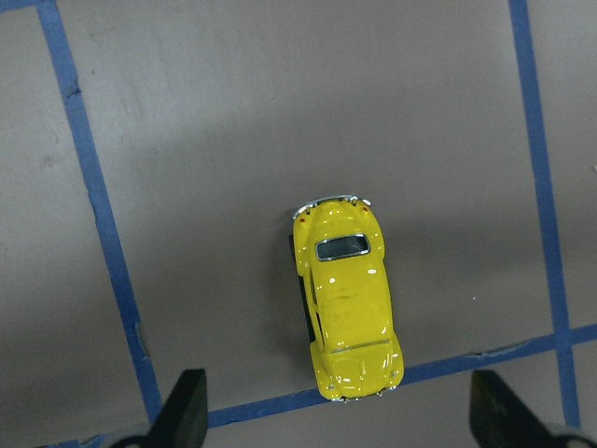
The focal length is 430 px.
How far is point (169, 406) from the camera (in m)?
0.121
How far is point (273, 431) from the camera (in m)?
0.253
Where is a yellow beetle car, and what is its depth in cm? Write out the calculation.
Pixel: (337, 240)
Edges: (329, 197), (363, 395)
Size in pixels = √((363 − 329)² + (395 − 197)²) = 201 px
Physical size ≈ 10.5 cm
Distance = focal length × physical size ÷ size in pixels = 430 × 10.5 ÷ 201 = 22.5 cm
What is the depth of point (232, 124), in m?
0.230
